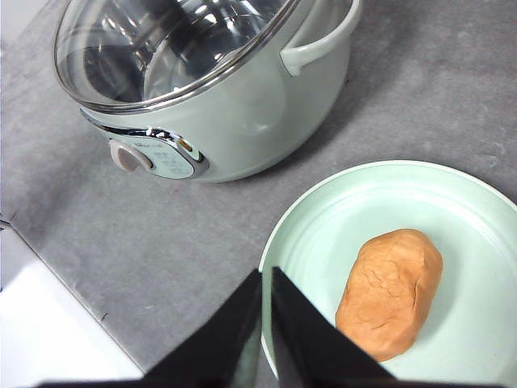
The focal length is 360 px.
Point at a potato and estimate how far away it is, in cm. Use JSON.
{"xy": [393, 279], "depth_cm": 22.4}
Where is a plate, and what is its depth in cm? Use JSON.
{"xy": [465, 343], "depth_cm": 24.3}
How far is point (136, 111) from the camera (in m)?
0.256
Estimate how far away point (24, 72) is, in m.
0.609
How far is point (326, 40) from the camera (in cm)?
23.4
